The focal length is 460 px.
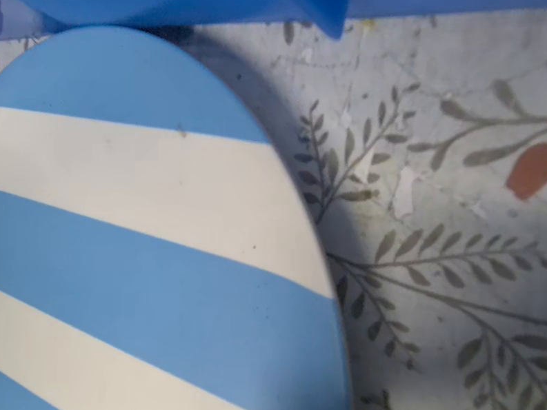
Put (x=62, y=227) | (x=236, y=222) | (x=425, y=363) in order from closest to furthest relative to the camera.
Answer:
(x=425, y=363) < (x=236, y=222) < (x=62, y=227)

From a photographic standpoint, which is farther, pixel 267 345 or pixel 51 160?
pixel 51 160

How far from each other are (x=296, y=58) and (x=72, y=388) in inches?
4.68

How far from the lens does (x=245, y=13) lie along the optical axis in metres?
0.122

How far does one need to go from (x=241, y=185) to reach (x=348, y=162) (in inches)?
1.06

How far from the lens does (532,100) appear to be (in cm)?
9.0

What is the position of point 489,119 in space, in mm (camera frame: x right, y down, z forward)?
(44, -16, 95)

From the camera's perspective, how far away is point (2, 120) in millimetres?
175

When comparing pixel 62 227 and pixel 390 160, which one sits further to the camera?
pixel 62 227

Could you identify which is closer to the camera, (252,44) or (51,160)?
(252,44)

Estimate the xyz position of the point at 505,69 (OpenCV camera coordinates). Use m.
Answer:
(0.047, -0.025, 0.094)

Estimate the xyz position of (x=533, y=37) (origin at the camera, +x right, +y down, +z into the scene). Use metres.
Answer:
(0.051, -0.030, 0.092)

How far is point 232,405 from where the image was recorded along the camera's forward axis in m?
0.116

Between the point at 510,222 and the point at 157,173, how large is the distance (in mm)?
92

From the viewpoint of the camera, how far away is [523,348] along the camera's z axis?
86mm

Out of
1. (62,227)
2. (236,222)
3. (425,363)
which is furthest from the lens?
(62,227)

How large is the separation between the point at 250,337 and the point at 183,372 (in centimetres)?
2.5

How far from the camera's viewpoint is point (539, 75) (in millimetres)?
90

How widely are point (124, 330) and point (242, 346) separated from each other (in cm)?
4.4

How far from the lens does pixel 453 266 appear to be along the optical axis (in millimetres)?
95

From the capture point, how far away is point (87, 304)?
150 mm

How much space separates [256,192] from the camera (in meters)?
0.115

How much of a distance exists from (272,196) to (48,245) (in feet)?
0.300
